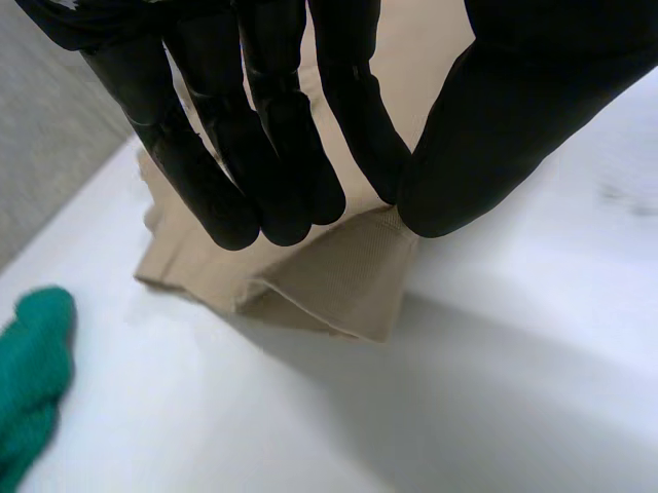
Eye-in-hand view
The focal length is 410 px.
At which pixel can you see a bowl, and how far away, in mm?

I don't see any bowl in this image.

Now determine: the point at 34,343 or the point at 79,71, which is farther from the camera?

It would be the point at 79,71.

In the actual world, the green cloth at pixel 31,371 is how far from the point at 23,458 (mm)?

Estimated: 58 millimeters.

